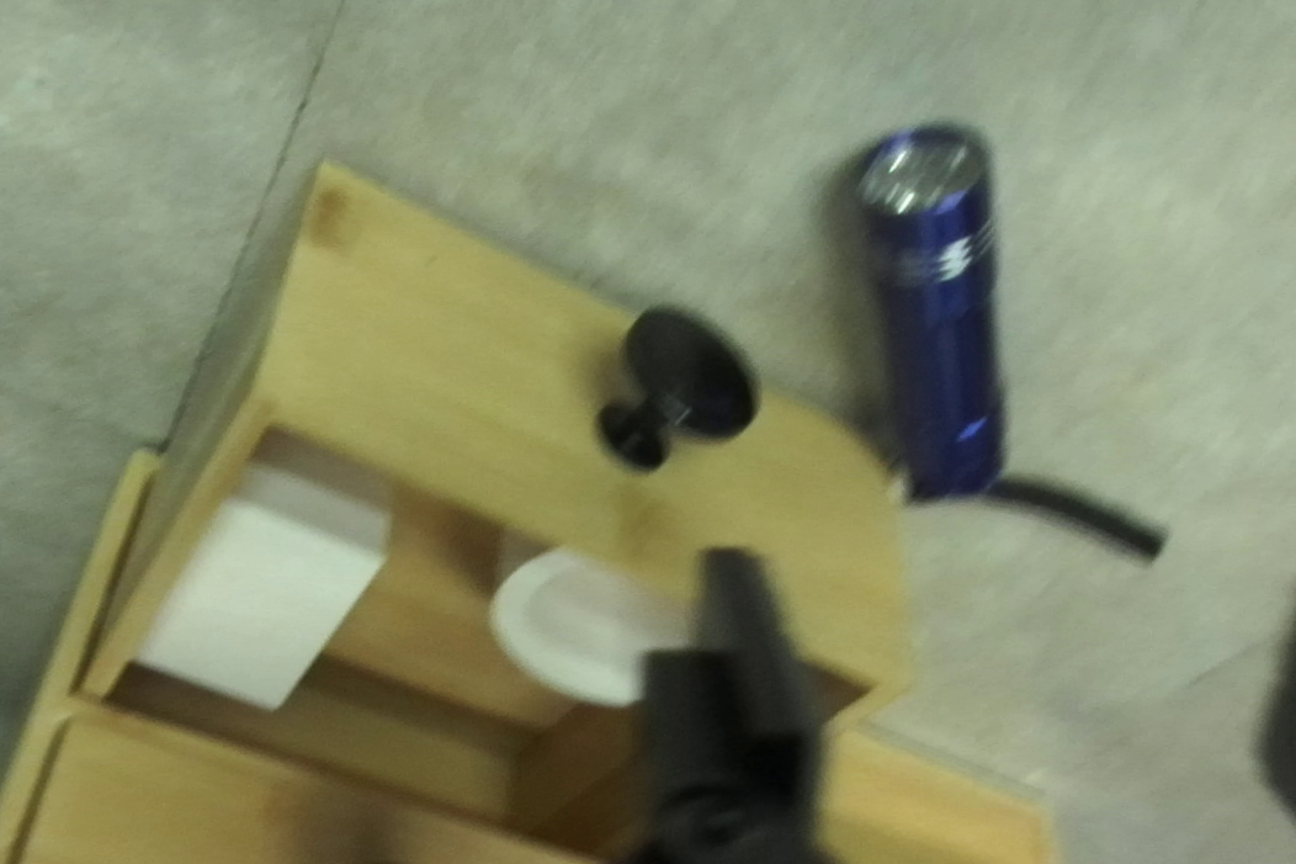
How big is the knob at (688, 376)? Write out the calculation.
Physical span ~ 3.1 cm
Edges: (658, 466), (707, 324)
Apparent span = sqrt((707 - 658)**2 + (466 - 324)**2) = 150 px
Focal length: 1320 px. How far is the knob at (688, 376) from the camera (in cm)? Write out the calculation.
Depth = focal length * physical span / apparent span = 1320 * 3.1 / 150 = 27.3 cm
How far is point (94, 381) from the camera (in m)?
0.341
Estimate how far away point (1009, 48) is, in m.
0.246
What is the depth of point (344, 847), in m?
0.323
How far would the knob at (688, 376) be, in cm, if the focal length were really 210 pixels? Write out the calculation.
Depth = focal length * physical span / apparent span = 210 * 3.1 / 150 = 4.3 cm
